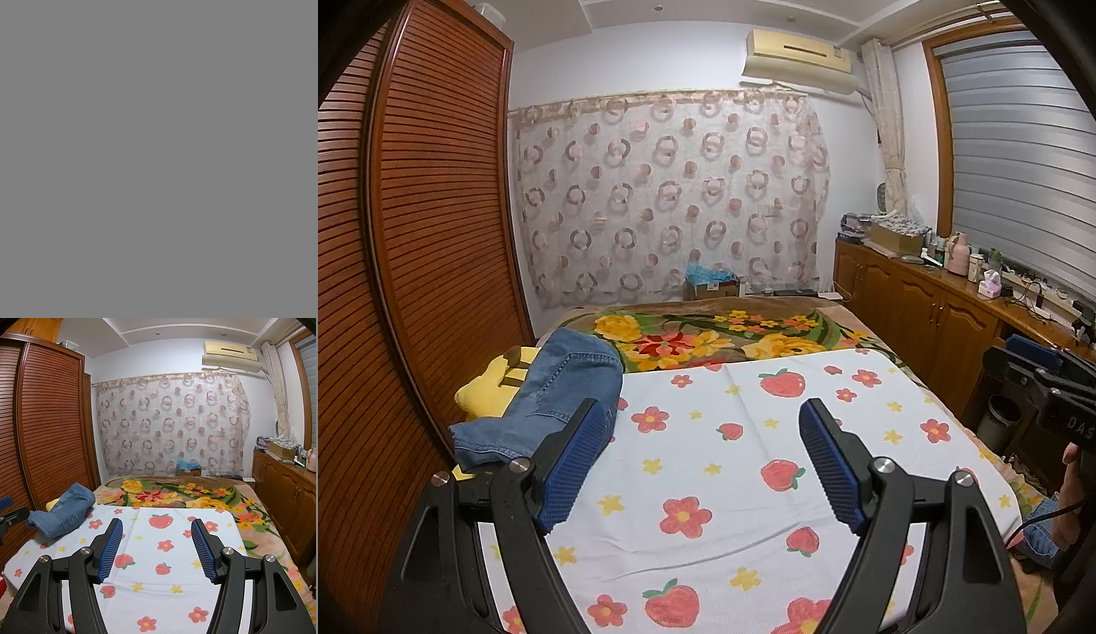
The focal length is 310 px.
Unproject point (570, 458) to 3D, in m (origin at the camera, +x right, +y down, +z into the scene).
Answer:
(-0.043, 0.043, 0.083)

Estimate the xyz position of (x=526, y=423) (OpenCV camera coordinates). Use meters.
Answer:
(-0.207, 0.119, 0.298)

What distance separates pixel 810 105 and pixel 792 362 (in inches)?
81.18

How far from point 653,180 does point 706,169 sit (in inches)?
13.27

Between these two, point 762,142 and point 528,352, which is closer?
point 528,352

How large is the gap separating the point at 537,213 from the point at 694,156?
3.646 feet

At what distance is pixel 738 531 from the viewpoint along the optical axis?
0.798ft

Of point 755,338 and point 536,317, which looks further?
point 536,317

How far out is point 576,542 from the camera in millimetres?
221

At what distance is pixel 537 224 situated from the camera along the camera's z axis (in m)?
1.815

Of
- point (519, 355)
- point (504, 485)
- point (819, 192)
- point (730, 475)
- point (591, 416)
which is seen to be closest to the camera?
point (504, 485)

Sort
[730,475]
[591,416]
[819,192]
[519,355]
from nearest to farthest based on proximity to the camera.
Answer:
[591,416]
[730,475]
[519,355]
[819,192]

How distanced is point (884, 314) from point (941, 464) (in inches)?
63.18

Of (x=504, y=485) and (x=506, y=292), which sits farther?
(x=506, y=292)

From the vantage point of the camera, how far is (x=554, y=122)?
157.5 centimetres

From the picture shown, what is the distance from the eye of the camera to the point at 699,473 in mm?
315

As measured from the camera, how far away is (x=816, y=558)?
206mm

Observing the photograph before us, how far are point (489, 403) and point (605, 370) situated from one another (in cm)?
31.8

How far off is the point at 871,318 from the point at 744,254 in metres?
0.949

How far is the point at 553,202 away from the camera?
177.7 cm

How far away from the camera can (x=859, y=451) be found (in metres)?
0.080

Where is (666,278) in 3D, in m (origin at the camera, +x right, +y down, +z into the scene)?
(-0.270, -0.260, 2.057)

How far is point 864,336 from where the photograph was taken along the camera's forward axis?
1172 millimetres
